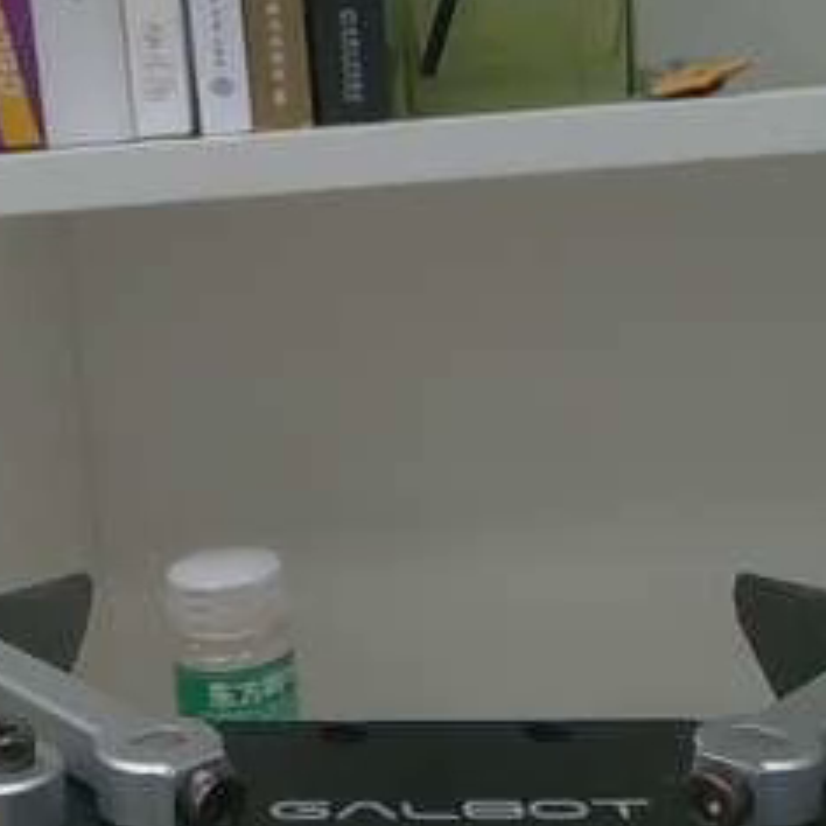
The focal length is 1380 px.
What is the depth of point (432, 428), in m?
0.663
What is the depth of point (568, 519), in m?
0.666
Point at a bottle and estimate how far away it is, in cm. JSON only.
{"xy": [225, 614], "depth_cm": 45.0}
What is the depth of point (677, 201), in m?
0.644
